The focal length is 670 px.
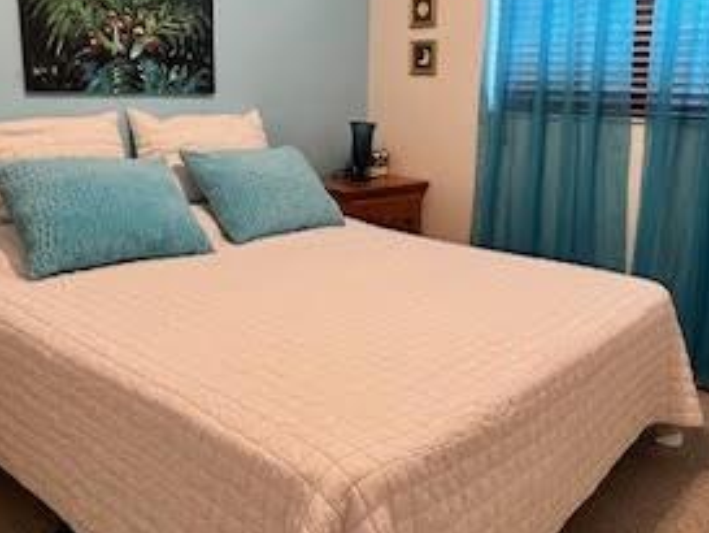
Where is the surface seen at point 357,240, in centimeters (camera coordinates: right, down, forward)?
(3, -11, 252)

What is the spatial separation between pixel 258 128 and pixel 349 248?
91 cm

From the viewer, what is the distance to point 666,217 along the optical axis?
101 inches

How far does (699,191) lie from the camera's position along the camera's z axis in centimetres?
244

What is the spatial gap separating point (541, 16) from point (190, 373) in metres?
2.27

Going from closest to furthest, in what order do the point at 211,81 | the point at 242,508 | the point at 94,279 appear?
the point at 242,508 < the point at 94,279 < the point at 211,81

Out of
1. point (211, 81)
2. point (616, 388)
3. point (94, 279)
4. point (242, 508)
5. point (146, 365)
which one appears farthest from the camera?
point (211, 81)

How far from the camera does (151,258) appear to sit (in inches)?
87.9

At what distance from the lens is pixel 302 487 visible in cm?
105

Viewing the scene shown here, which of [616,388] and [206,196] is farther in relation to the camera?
[206,196]

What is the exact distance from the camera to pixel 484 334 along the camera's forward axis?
1.55 meters

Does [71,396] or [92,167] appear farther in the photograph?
[92,167]

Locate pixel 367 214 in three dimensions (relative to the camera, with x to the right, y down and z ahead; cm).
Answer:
(9, -27, 321)

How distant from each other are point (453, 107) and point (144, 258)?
1.75 m

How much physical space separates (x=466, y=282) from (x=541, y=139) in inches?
49.1

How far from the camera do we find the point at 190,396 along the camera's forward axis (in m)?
1.29

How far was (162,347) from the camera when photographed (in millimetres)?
1515

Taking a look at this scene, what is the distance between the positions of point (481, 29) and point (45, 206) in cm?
202

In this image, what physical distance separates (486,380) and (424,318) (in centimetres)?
36

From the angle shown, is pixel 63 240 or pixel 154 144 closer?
pixel 63 240

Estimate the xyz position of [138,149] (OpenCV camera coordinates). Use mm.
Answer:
(-811, -472, 2710)

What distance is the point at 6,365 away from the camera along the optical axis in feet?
5.85

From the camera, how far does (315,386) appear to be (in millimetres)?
1307
